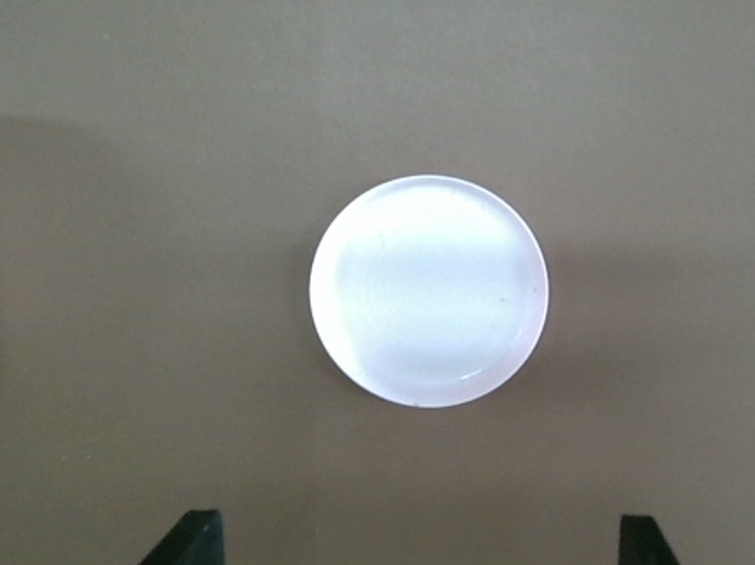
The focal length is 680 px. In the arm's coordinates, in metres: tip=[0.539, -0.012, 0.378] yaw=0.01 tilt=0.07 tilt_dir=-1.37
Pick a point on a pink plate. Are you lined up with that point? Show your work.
Pink plate: pixel (431, 292)
Going straight down, the gripper lands at: (448, 271)
Offset right in the picture ~ -0.013 m
Offset up in the picture ~ -0.016 m
Picture right, in the arm's axes = (cos(yaw), sin(yaw)) = (cos(0.01), sin(0.01)) = (1.000, 0.010)
Picture up, in the arm's axes = (-sin(yaw), cos(yaw)) = (-0.010, 1.000)
Move = offset right * picture right + offset up * picture up = -0.013 * (1.000, 0.010) + (-0.016) * (-0.010, 1.000) = (-0.013, -0.016) m
New position = tip + move = (0.539, -0.012) + (-0.013, -0.016) = (0.526, -0.028) m
Distance to move = sqrt((-0.013)**2 + (-0.016)**2) = 0.021 m
Lined up (within 0.02 m)? 0.021 >= 0.02, so no
